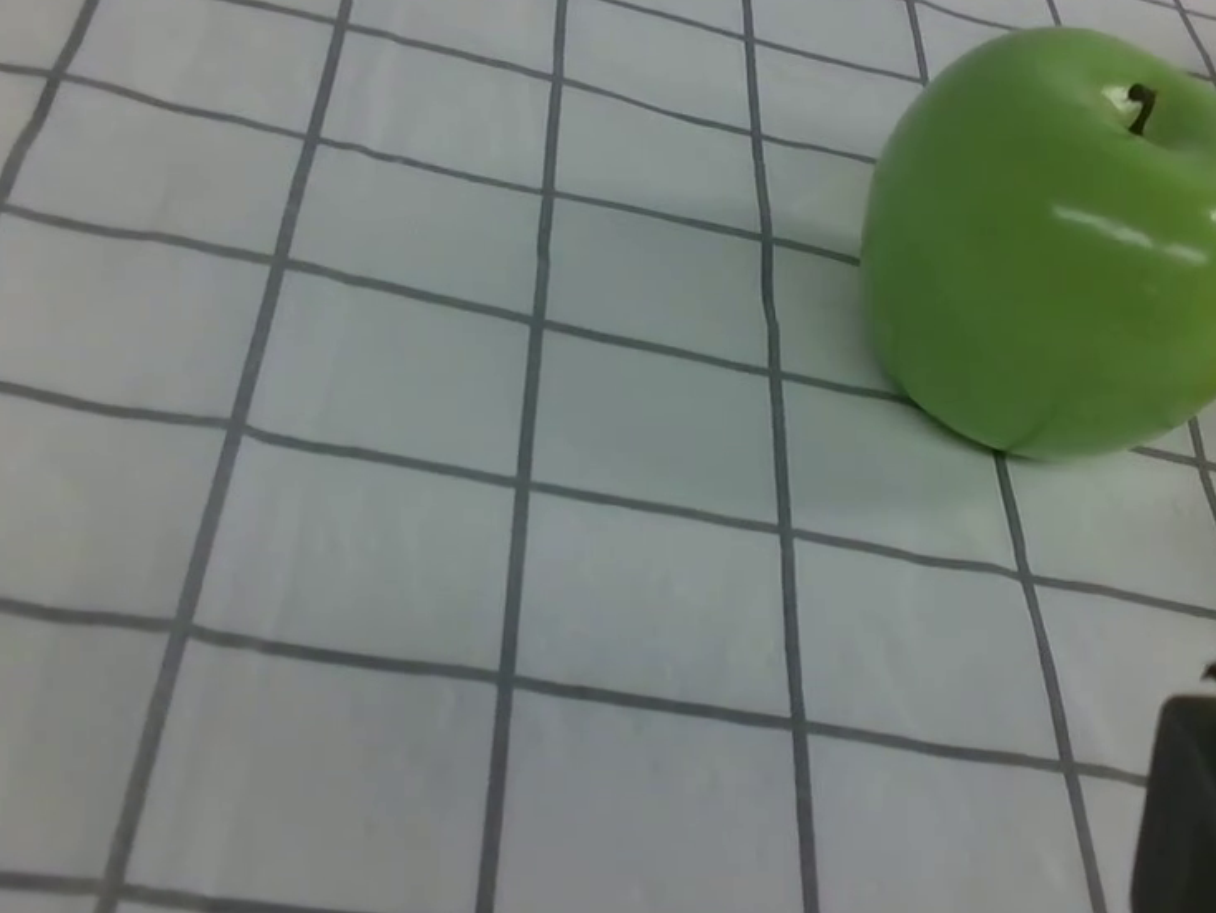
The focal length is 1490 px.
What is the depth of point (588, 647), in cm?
23.7
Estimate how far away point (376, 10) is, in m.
0.335
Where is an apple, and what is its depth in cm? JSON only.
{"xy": [1077, 241], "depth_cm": 25.4}
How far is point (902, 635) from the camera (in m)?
0.259
